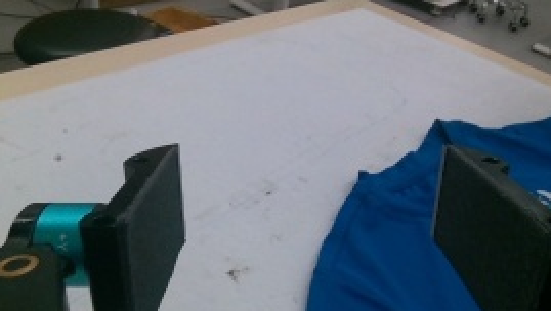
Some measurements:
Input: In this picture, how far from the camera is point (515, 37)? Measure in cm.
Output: 265.2 cm
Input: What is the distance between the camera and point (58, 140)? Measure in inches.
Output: 13.0 in
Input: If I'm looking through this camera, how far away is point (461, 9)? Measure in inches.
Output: 117.1 in
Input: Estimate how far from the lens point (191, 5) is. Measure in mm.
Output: 2372 mm
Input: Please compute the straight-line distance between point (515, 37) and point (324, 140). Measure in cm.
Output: 273.9 cm
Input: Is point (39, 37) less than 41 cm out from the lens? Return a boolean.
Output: false
